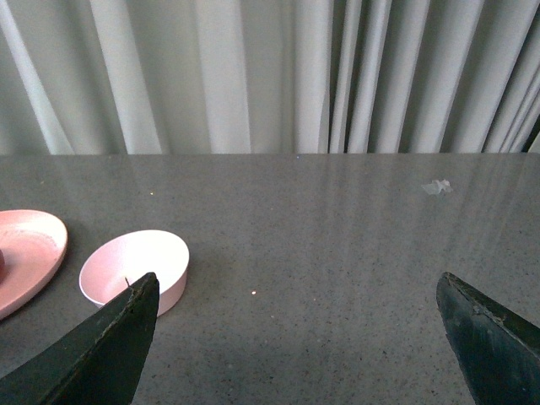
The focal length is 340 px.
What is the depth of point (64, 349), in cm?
6.8
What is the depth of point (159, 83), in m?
0.663
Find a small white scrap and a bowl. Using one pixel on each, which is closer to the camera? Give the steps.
Small white scrap: pixel (434, 189), depth ≈ 59.7 cm
Bowl: pixel (137, 253), depth ≈ 42.6 cm
Comparison: 42.6 < 59.7
Closer to the camera: bowl
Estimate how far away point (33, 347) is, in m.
0.338
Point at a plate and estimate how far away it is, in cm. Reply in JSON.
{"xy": [32, 235], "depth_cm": 48.4}
